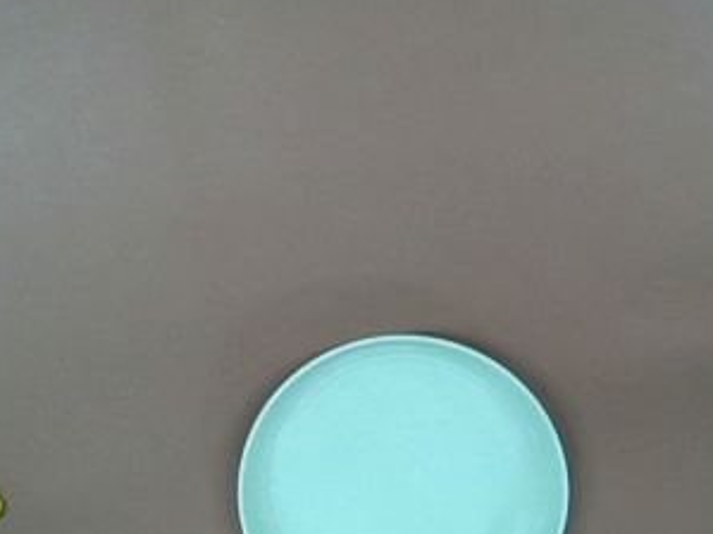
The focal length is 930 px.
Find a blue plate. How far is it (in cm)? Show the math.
Pixel: (404, 487)
Opposite edges: (239, 492), (566, 492)
Size in the image = 566 - 239 = 327 px
Physical size ≈ 19.6 cm
Distance from the camera = focal length × physical size / size in the image = 930 × 19.6 / 327 = 55.7 cm
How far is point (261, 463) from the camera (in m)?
0.56
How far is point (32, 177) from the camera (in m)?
0.55
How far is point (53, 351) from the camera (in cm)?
56.6
